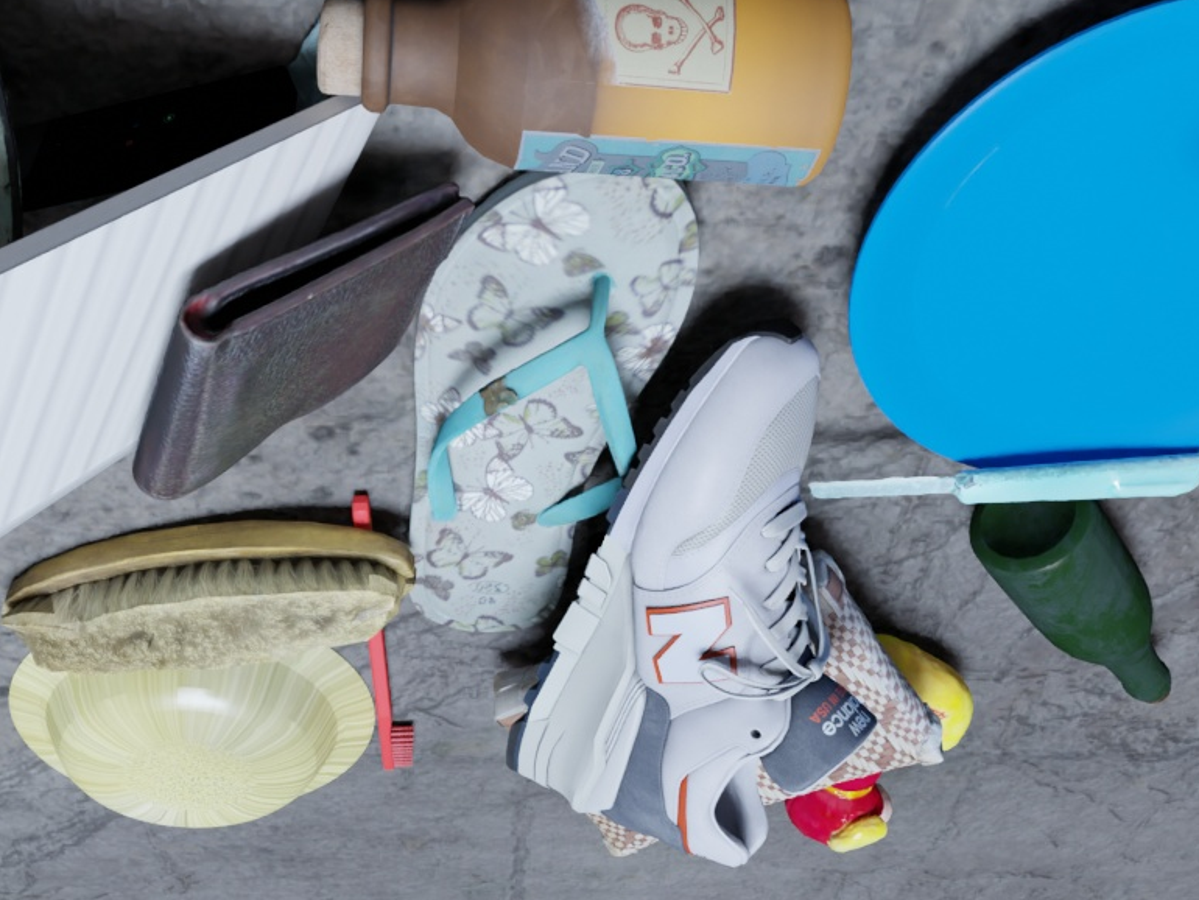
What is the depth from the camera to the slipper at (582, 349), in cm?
57.4
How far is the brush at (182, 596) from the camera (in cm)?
63.3
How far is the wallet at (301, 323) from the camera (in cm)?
48.7
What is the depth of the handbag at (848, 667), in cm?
68.4
